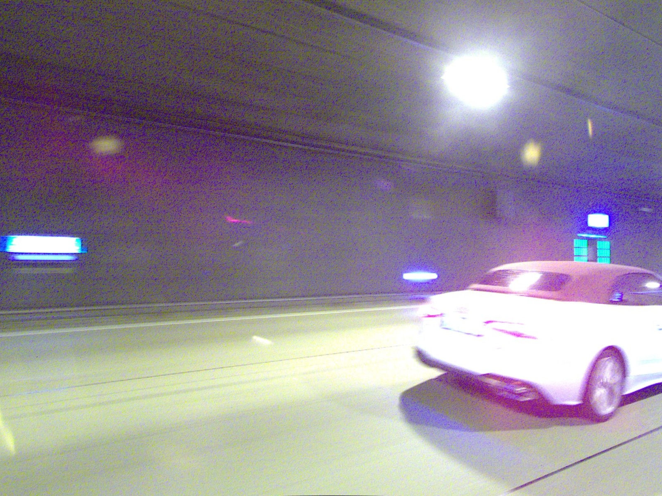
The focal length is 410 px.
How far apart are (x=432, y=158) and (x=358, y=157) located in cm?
278

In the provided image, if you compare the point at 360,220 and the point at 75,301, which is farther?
the point at 360,220

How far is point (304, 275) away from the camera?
37.3 feet

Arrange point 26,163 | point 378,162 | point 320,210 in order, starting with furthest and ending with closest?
point 378,162
point 320,210
point 26,163

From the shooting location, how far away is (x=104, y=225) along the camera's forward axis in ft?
29.6

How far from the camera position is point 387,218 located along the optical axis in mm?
12921

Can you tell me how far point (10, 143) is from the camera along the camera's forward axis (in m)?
8.25

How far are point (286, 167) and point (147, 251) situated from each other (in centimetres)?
411

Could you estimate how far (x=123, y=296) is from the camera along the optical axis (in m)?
9.17

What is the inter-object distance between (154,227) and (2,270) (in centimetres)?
291

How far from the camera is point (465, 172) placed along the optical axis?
14675 mm

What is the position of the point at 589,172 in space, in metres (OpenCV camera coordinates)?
(10.94, -3.06, 17.13)

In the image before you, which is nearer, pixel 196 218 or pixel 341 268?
pixel 196 218

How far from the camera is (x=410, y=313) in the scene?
3.10 meters

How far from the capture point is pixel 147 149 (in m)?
9.49

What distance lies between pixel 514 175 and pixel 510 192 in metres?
0.71

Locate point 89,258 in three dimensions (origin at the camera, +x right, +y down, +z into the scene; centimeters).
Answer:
(-523, 22, 887)

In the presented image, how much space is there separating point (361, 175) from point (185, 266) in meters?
5.77

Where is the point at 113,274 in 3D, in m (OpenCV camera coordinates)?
(-4.82, 0.56, 9.11)

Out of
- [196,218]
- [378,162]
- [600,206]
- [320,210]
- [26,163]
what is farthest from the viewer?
[600,206]

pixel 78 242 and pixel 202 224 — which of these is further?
pixel 202 224

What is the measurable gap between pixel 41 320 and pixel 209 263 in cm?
363

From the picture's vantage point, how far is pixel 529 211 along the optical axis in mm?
16447
